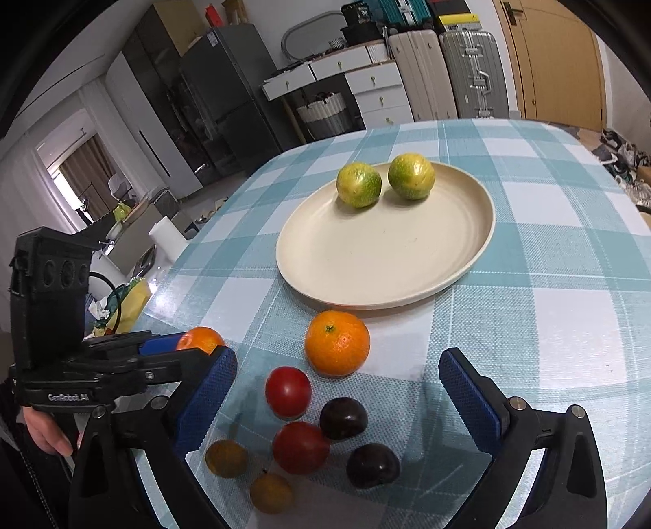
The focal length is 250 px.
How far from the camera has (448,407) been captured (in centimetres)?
10.6

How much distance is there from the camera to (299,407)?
123 mm

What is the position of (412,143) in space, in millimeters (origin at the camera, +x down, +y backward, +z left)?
(-220, -342, -120)

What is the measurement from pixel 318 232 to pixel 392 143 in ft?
0.84

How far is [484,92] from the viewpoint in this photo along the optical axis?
3.321ft

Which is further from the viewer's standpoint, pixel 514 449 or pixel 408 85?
pixel 408 85

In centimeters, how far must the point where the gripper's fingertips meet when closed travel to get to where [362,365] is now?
2.2

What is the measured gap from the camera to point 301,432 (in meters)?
0.10

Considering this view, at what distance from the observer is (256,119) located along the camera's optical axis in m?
1.62

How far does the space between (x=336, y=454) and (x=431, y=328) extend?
90 millimetres

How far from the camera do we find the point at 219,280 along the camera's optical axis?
0.28 m

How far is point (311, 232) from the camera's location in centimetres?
23.9

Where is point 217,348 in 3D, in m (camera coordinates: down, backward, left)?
(0.030, -0.099, 0.053)

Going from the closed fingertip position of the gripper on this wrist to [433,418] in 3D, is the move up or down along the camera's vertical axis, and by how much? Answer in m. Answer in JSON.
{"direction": "down", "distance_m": 0.032}

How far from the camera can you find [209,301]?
0.862 feet

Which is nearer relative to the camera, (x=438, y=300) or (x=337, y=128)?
(x=438, y=300)

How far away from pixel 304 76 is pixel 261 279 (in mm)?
1769

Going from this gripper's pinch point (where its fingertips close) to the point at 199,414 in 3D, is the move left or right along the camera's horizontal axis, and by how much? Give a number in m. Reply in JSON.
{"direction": "left", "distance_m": 0.049}

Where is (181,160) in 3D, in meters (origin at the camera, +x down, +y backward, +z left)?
(-1.394, -2.224, 1.794)

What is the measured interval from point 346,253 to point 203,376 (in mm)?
151

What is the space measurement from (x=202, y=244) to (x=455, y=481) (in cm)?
45.4

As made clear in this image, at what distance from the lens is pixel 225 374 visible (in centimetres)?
9.4

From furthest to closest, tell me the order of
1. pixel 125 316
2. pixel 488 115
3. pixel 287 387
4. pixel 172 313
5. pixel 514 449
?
1. pixel 488 115
2. pixel 125 316
3. pixel 172 313
4. pixel 287 387
5. pixel 514 449

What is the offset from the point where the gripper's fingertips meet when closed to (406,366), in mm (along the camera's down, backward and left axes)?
(10, -1, -37)

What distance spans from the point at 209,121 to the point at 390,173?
2.50 metres

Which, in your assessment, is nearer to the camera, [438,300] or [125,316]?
[438,300]

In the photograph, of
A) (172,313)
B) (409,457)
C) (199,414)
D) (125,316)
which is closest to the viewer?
(199,414)
